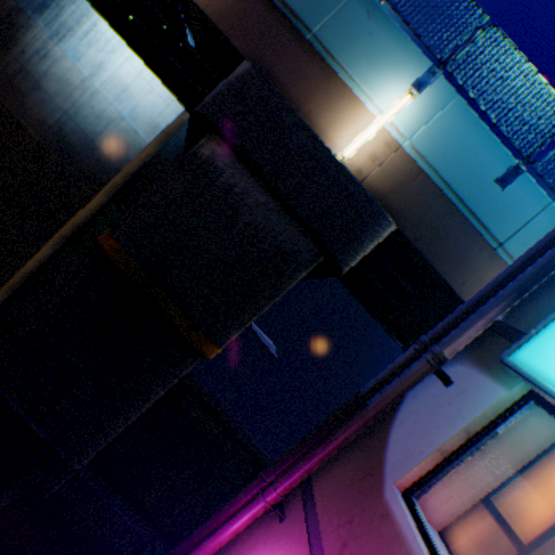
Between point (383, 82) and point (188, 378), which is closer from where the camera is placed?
point (383, 82)

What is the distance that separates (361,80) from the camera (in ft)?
33.0

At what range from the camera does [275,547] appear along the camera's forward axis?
5885mm

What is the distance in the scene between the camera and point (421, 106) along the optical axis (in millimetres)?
10183

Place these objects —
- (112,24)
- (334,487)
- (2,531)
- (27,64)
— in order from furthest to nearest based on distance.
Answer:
(27,64) > (112,24) > (2,531) > (334,487)

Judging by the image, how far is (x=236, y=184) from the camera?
9.57 m

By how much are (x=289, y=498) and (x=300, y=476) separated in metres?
0.52

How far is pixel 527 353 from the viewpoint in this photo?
5.31 meters

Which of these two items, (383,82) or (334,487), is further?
(383,82)

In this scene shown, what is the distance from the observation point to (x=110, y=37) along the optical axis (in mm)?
17940

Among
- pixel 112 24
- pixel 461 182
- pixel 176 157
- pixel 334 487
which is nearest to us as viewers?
pixel 334 487

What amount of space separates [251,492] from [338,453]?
1.24 metres

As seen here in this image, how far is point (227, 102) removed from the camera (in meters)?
9.28

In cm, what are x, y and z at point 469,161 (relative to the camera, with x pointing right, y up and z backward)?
(374, 231, -1039)

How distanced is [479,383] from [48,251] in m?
18.7

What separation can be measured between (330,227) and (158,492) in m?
18.3

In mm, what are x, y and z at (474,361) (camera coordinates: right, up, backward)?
(2193, -930, -6045)

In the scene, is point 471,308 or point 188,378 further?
point 188,378

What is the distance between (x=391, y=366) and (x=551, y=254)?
85.9 inches

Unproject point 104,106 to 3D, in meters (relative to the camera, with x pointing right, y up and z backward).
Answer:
(-6.50, 6.43, -18.31)

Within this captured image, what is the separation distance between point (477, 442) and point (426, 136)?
6.78 metres

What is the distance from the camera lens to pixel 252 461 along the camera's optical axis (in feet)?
75.5

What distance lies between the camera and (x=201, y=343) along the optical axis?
10055 mm
